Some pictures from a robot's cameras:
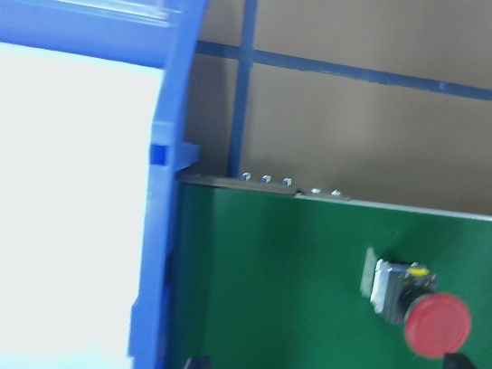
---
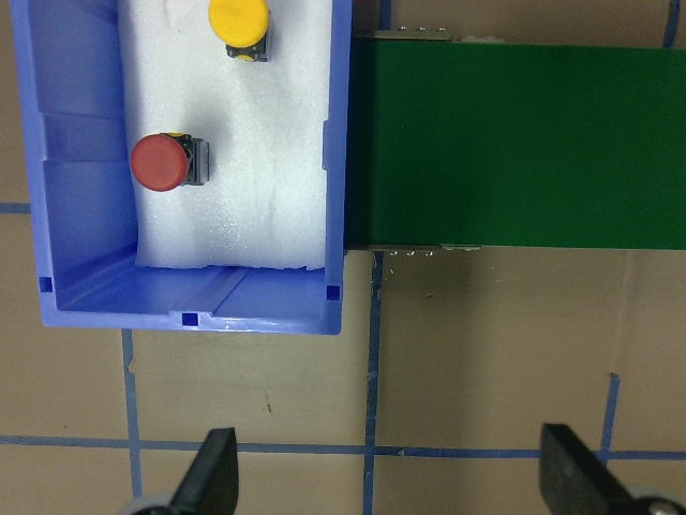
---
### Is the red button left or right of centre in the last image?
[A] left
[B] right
[A] left

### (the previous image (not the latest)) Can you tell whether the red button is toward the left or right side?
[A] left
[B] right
[B] right

